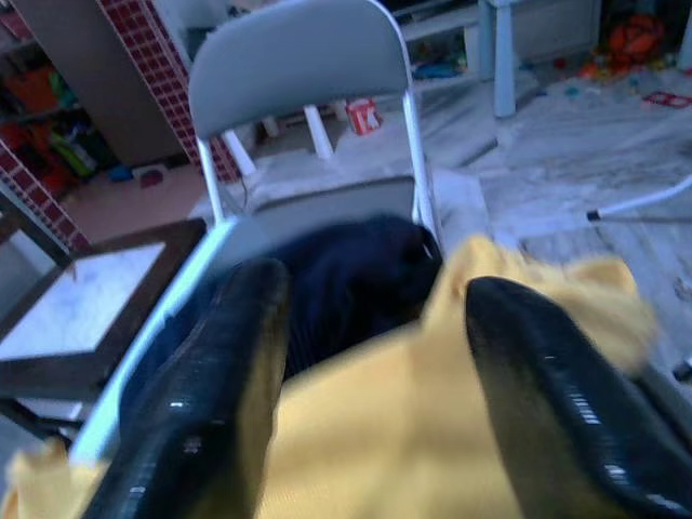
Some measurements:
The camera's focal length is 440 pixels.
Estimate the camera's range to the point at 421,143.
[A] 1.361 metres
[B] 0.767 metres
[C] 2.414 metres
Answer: B
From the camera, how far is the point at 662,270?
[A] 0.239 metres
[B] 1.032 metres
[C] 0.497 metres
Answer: B
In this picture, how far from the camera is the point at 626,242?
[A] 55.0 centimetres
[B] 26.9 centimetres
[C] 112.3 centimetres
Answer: C
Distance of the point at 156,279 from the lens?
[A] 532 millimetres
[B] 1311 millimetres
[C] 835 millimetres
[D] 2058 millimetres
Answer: C
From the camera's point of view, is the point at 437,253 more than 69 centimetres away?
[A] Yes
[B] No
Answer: B
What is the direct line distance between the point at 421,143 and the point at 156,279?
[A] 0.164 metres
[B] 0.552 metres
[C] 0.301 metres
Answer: B
